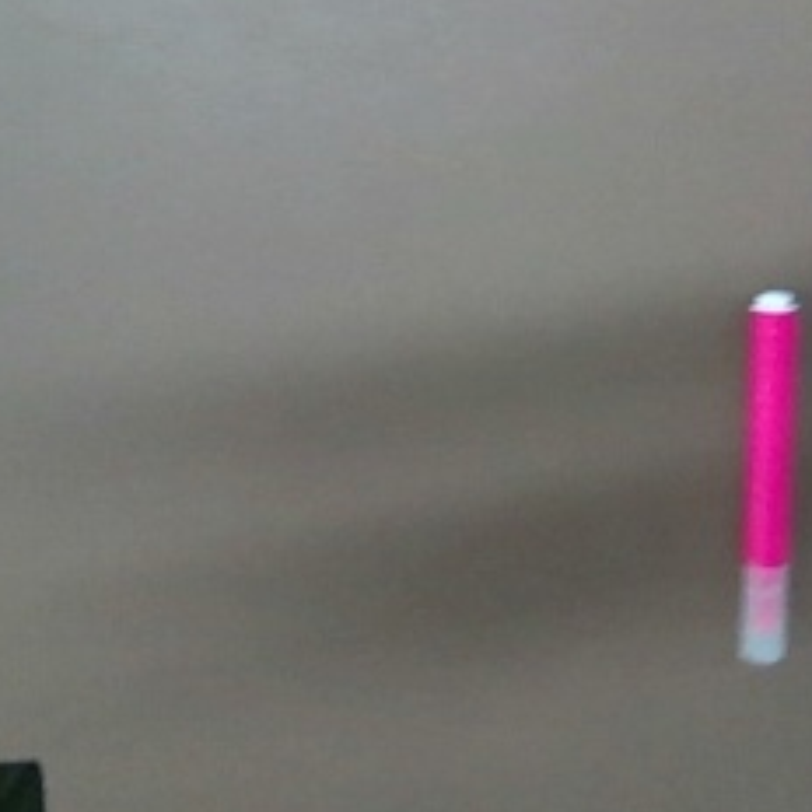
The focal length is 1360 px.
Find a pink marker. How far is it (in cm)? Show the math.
Pixel: (771, 425)
Edges: (763, 663), (775, 292)
Size in the image = √((775 − 763)² + (663 − 292)²) = 371 px
Real size ≈ 13.6 cm
Depth = focal length × real size / size in the image = 1360 × 13.6 / 371 = 49.9 cm
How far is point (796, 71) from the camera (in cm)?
46.8
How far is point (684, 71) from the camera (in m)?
0.46
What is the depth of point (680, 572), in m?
0.49
